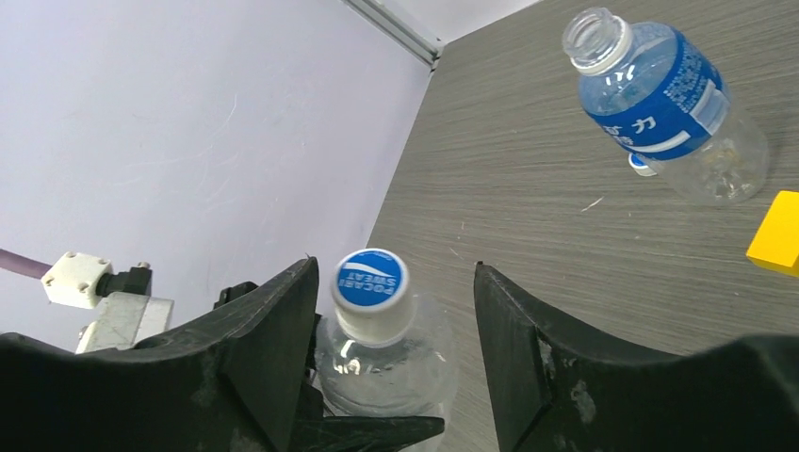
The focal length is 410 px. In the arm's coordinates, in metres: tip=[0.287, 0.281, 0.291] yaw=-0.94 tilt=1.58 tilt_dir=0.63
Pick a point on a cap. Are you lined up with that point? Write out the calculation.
Cap: at (375, 308)
Where the gripper would land if lowered straight down: (393, 273)
Offset right in the picture ≈ -0.005 m
Offset up in the picture ≈ -0.014 m
Picture right, in the arm's axes = (cos(yaw), sin(yaw)) = (cos(-0.94), sin(-0.94)) = (0.590, -0.808)
Picture up, in the arm's axes = (-sin(yaw), cos(yaw)) = (0.808, 0.590)
Move = offset right × picture right + offset up × picture up = -0.005 × (0.590, -0.808) + (-0.014) × (0.808, 0.590) = (-0.014, -0.004) m
Goal = tip + move = (0.287, 0.281) + (-0.014, -0.004) = (0.273, 0.277) m
Length of the move = √((-0.014)² + (-0.004)²) = 0.015 m
Lined up (within 0.02 m)? 0.015 < 0.02, so yes
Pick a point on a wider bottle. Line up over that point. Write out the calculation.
Wider bottle: at (656, 98)
Where the gripper would land if lowered straight down: (393, 273)
Offset right in the picture ≈ 0.089 m
Offset up in the picture ≈ 0.116 m
Picture right, in the arm's axes = (cos(yaw), sin(yaw)) = (cos(-0.94), sin(-0.94)) = (0.590, -0.808)
Picture up, in the arm's axes = (-sin(yaw), cos(yaw)) = (0.808, 0.590)
Move = offset right × picture right + offset up × picture up = 0.089 × (0.590, -0.808) + 0.116 × (0.808, 0.590) = (0.146, -0.003) m
Goal = tip + move = (0.287, 0.281) + (0.146, -0.003) = (0.433, 0.278) m
Length of the move = √(0.146² + (-0.003)²) = 0.146 m
Lined up before moving (within 0.02 m)? 0.146 ≥ 0.02, so no
